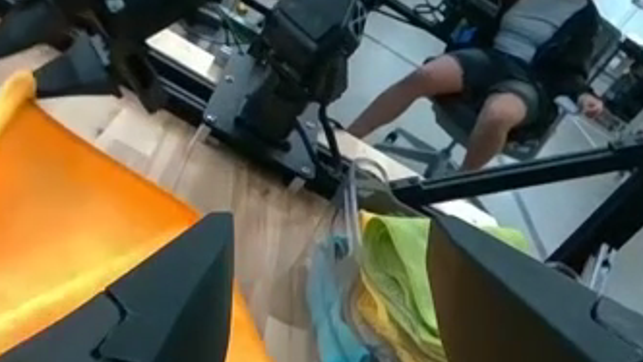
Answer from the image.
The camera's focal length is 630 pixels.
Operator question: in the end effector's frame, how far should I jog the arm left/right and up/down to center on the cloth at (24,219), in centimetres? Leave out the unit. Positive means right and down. (-18.1, 13.4)
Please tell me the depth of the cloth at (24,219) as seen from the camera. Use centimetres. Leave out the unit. 40.7
